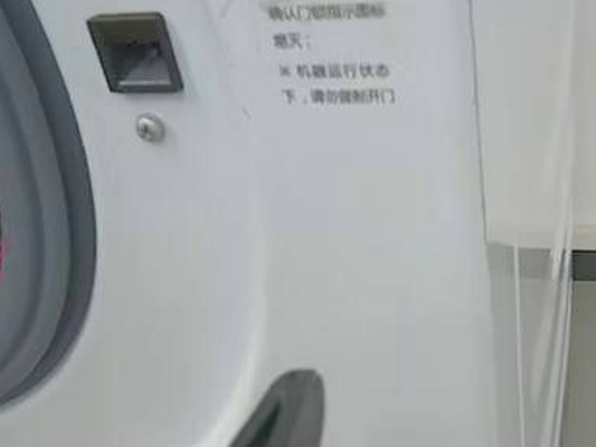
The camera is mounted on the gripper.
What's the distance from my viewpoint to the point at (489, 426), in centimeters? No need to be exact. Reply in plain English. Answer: The distance between the lens and the point at (489, 426) is 25 cm.
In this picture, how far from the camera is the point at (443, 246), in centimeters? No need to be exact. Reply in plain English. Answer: From the lens, the point at (443, 246) is about 22 cm away.
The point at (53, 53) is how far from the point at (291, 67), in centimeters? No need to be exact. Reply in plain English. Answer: From the point at (291, 67) to the point at (53, 53) it is 9 cm.
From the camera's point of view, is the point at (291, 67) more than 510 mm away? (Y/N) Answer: N.
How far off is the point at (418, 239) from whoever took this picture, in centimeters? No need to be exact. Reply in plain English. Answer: The range from the camera to the point at (418, 239) is 22 cm.
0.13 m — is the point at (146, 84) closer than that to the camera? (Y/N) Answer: N.
